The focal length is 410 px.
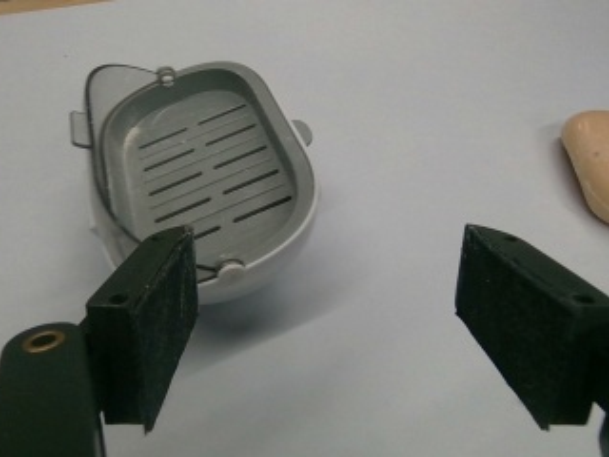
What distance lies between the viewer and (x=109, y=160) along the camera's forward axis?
19.1 centimetres

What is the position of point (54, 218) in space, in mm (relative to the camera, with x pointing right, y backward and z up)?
(-128, -204, 5)

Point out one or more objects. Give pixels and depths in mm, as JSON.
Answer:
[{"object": "soap dish", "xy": [198, 172], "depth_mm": 188}]

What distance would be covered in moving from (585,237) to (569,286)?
0.191m

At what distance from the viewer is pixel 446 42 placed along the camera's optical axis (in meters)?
0.354

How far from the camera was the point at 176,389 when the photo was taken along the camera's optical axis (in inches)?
6.31

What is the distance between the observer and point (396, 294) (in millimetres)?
197

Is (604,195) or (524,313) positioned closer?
(524,313)

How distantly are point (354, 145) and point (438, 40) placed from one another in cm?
16.4

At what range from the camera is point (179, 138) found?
0.203m

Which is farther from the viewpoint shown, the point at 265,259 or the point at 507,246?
the point at 265,259

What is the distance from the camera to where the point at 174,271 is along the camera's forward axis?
0.277 ft

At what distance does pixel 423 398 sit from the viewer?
169 millimetres

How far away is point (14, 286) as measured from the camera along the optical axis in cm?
17.9

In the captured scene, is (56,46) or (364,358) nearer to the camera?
(364,358)

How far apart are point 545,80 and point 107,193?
1.082 ft

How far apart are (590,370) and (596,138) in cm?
22.9

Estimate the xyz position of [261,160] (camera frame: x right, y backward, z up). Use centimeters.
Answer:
(-1.9, -18.5, 3.0)
